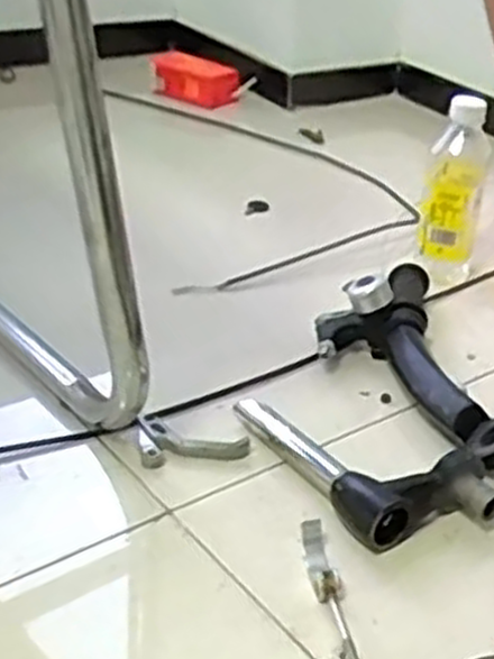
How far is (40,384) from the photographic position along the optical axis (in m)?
0.681

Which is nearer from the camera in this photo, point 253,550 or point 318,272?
point 253,550

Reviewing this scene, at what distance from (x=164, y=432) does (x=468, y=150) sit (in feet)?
1.353

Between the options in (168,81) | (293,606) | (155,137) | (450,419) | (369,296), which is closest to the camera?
(293,606)

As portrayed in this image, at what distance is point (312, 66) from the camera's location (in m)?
1.335

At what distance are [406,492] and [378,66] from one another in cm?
98.2

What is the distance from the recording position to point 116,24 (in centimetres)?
144.1

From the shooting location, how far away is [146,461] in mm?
605

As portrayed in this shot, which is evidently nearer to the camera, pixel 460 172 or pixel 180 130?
pixel 460 172

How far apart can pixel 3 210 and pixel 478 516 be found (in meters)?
0.616

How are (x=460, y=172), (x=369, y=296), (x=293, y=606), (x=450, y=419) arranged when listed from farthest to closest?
(x=460, y=172), (x=369, y=296), (x=450, y=419), (x=293, y=606)

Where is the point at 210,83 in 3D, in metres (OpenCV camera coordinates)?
(-0.043, -0.336, 1.317)

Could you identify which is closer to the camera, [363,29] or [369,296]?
[369,296]

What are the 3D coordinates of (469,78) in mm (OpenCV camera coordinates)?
(354, -389, 1411)

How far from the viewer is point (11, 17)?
136.5cm

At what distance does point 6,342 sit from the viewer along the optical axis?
0.716m

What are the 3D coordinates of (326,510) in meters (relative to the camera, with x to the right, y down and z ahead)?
(0.052, 0.119, 0.563)

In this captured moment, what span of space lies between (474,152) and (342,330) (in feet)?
0.772

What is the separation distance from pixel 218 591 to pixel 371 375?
276 millimetres

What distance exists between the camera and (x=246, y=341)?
0.904 m

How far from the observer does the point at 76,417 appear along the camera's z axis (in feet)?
2.149

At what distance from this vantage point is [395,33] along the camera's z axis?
137.3 centimetres

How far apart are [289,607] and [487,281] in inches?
19.28
